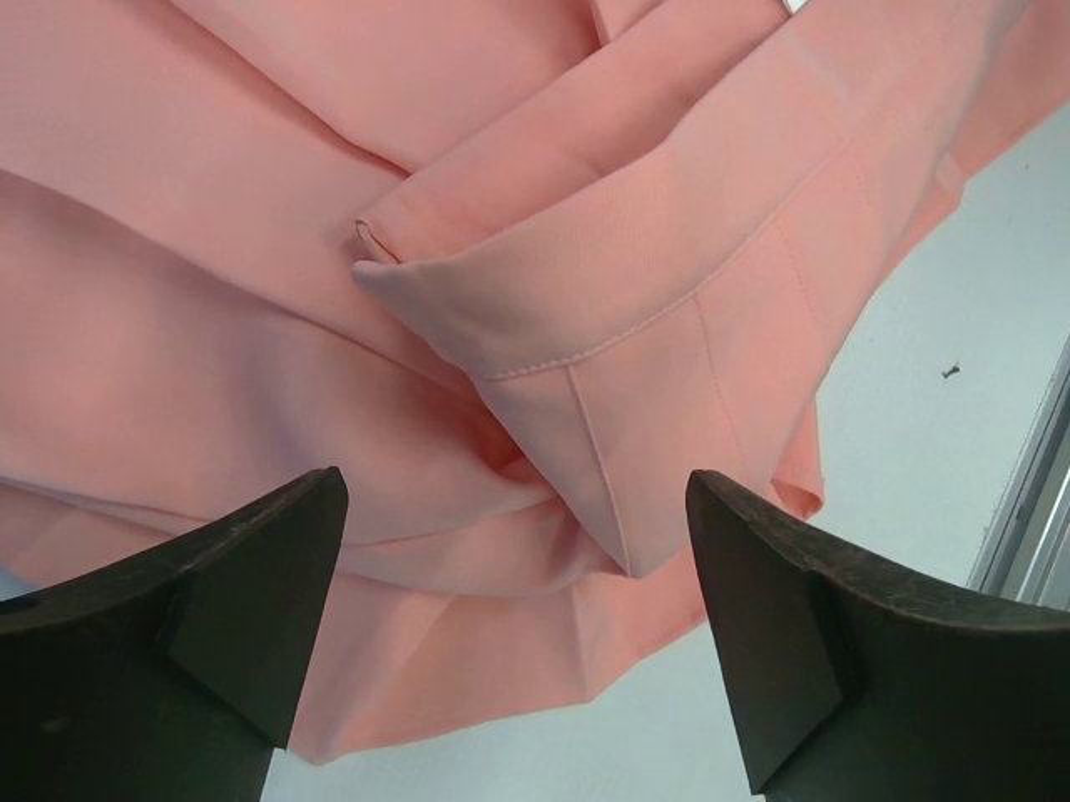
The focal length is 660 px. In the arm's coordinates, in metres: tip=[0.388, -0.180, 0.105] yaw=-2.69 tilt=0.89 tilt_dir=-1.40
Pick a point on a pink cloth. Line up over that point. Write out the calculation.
Pink cloth: pixel (632, 209)
Spot straight below the gripper: (456, 452)
Offset right in the picture ≈ 0.033 m
Offset up in the picture ≈ 0.066 m
Picture right, in the arm's axes = (cos(yaw), sin(yaw)) = (cos(-2.69), sin(-2.69)) = (-0.900, -0.436)
Picture up, in the arm's axes = (-sin(yaw), cos(yaw)) = (0.436, -0.900)
Move = offset right · picture right + offset up · picture up = 0.033 · (-0.900, -0.436) + 0.066 · (0.436, -0.900) = (-0.001, -0.074) m
Target = tip + move = (0.388, -0.180) + (-0.001, -0.074) = (0.387, -0.254) m
Length of the move = √((-0.001)² + (-0.074)²) = 0.074 m
Lined up before the move (within 0.02 m)? 0.074 ≥ 0.02, so no
